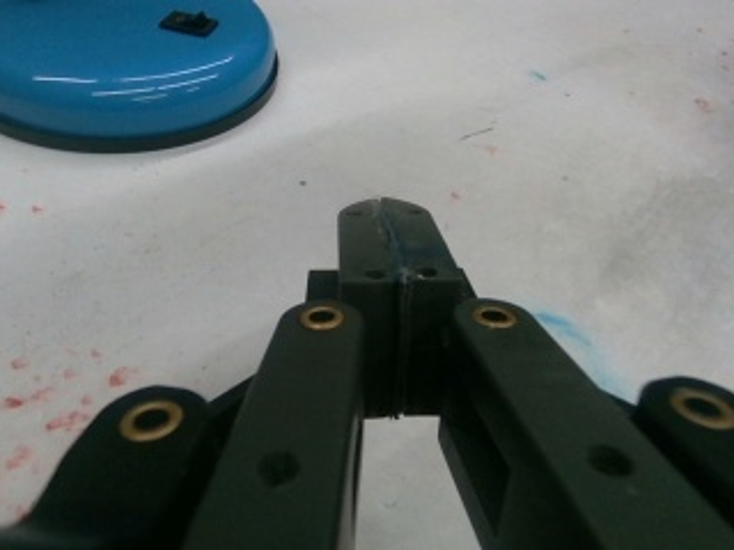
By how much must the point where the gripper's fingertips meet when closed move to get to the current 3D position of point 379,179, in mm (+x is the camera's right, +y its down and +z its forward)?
(3, -36, 102)

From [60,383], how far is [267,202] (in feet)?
0.30

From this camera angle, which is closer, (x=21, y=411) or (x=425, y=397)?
(x=425, y=397)

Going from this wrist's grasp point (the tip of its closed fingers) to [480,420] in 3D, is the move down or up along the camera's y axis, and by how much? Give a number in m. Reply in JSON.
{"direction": "down", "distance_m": 0.025}

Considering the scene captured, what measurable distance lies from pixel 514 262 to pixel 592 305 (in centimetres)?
3.2

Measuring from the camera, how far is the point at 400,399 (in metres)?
0.09

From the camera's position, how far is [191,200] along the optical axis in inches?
7.26

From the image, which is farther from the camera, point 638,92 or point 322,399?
point 638,92

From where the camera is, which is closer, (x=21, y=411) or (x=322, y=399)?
(x=322, y=399)

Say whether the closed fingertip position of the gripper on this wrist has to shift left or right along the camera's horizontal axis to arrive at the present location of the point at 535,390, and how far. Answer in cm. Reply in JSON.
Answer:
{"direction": "right", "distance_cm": 1.9}

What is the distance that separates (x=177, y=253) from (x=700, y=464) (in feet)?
0.50

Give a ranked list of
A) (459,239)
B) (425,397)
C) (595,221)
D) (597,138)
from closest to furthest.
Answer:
(425,397), (459,239), (595,221), (597,138)

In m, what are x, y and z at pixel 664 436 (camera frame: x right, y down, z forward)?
(0.035, 0.019, 0.059)

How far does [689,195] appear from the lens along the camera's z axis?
241 mm

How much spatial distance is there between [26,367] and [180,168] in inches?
3.68

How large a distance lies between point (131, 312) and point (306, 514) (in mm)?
123

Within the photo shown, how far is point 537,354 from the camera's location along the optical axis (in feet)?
0.23

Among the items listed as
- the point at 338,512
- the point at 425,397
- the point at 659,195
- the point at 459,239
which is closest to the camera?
the point at 338,512

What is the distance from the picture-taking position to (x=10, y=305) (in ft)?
0.47

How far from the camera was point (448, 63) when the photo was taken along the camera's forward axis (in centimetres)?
29.1

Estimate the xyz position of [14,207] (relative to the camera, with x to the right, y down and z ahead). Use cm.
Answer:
(-12.2, -2.3, 16.7)

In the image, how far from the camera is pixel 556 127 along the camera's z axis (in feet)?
0.86

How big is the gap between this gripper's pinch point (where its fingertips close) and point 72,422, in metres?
0.09

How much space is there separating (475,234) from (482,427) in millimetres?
135

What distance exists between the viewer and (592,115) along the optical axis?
277 mm

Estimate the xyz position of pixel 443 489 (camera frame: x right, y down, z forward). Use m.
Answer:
(0.020, 0.056, 0.131)

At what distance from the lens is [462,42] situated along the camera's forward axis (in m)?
0.31
